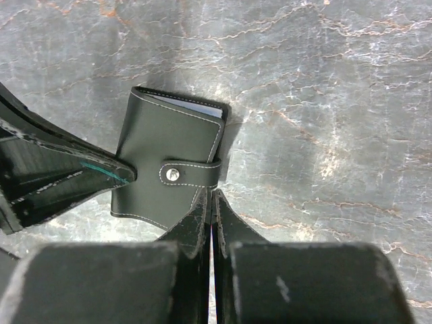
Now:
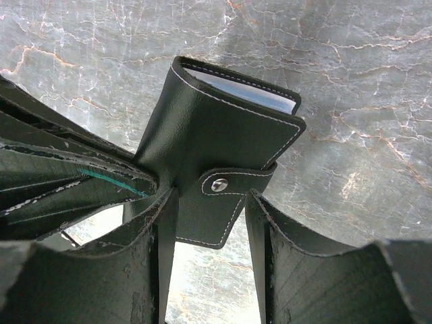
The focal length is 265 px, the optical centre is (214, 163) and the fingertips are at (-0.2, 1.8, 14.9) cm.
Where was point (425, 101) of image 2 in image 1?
[299, 70]
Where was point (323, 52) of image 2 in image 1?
[208, 47]
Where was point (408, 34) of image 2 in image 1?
[269, 16]
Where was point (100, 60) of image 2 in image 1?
[25, 96]
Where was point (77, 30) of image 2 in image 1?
out of view
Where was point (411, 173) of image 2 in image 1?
[306, 136]
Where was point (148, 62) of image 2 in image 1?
[67, 89]
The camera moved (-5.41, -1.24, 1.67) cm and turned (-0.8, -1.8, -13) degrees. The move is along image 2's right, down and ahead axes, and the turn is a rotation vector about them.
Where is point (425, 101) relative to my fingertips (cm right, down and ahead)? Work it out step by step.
Match in image 1: (299, 70)
Lens distortion: small
Corrected for the turn = (299, 70) rotated by (0.8, 1.8, 13) degrees = (328, 88)
Shift in x = 328 - 425 = -97 px
Pixels from centre = 328 - 214 = 114 px
Depth = (focal length * move right - pixels from centre * move ahead) / shift = (265 * (-5.41) - 114 * 1.67) / (-97) = (-1433.65 - 190.38) / (-97) = -1624.03 / (-97) = 16.7 cm
Right of the camera = (x - centre x) * depth / focal length = (425 - 214) * 16.7 / 265 = 13.3 cm
Down from the camera = (y - centre y) * depth / focal length = (101 - 163) * 16.7 / 265 = -3.9 cm
Offset = (right, down, depth) - fingertips = (13.3, -3.9, 16.7) - (-0.2, 1.8, 14.9) = (13.5, -5.7, 1.8) cm
Between the fingers? no
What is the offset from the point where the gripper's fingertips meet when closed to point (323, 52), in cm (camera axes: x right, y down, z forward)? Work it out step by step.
Match in image 1: (208, 47)
Lens distortion: small
Corrected for the turn = (208, 47) rotated by (0.8, 1.8, 13) degrees = (243, 45)
Shift in x = 243 - 323 = -80 px
Pixels from centre = 243 - 214 = 29 px
Depth = (focal length * move right - pixels from centre * move ahead) / shift = (265 * (-5.41) - 29 * 1.67) / (-80) = (-1433.65 - 48.43) / (-80) = -1482.08 / (-80) = 18.5 cm
Right of the camera = (x - centre x) * depth / focal length = (323 - 214) * 18.5 / 265 = 7.6 cm
Down from the camera = (y - centre y) * depth / focal length = (52 - 163) * 18.5 / 265 = -7.7 cm
Offset = (right, down, depth) - fingertips = (7.6, -7.7, 18.5) - (-0.2, 1.8, 14.9) = (7.8, -9.5, 3.6) cm
Between the fingers? no
